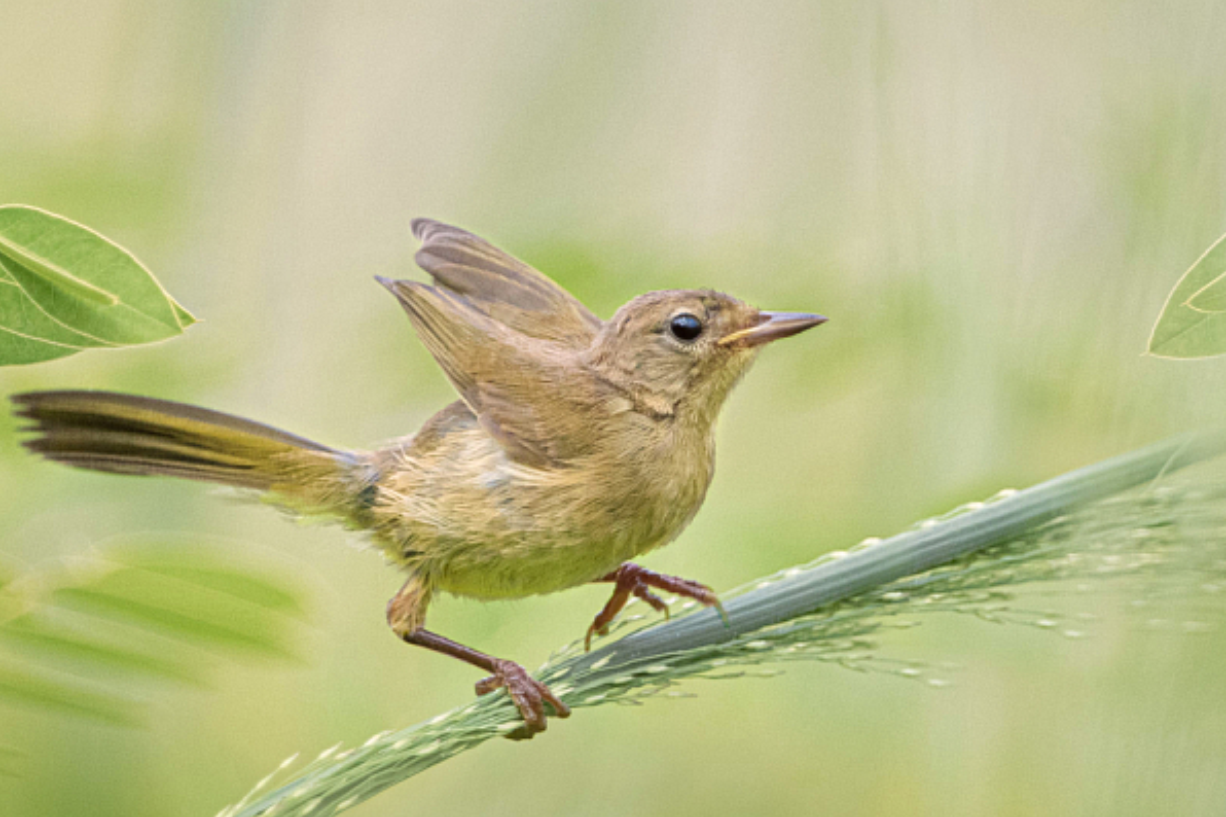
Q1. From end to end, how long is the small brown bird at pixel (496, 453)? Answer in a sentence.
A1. My estimate is 0.122 m.

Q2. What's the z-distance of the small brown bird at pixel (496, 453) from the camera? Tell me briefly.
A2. 0.255 m from the camera.

